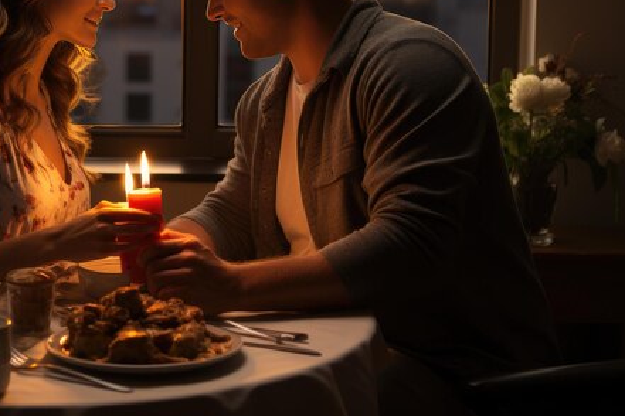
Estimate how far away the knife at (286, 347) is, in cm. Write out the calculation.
Edge pixels: (242, 342), (321, 353)
Real size across the view ≈ 10.7 cm
Apparent size = sqrt((321 - 242)^2 + (353 - 342)^2) = 80 px
Focal length ≈ 1110 px
Depth = focal length * real size / apparent size = 1110 * 10.7 / 80 = 148.5 cm
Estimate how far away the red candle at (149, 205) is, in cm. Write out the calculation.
Edge pixels: (144, 151), (138, 284)
Real size across the view ≈ 20.8 cm
Apparent size = sqrt((144 - 138)^2 + (284 - 151)^2) = 133 px
Depth = focal length * real size / apparent size = 1110 * 20.8 / 133 = 173.6 cm
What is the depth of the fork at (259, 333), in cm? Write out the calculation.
Edge pixels: (224, 325), (308, 340)
Real size across the view ≈ 12.1 cm
Apparent size = sqrt((308 - 224)^2 + (340 - 325)^2) = 85 px
Depth = focal length * real size / apparent size = 1110 * 12.1 / 85 = 158.0 cm
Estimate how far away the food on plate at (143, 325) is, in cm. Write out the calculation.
Edge pixels: (65, 338), (225, 338)
Real size across the view ≈ 21.0 cm
Apparent size = 225 - 65 = 160 px
Depth = focal length * real size / apparent size = 1110 * 21.0 / 160 = 145.7 cm
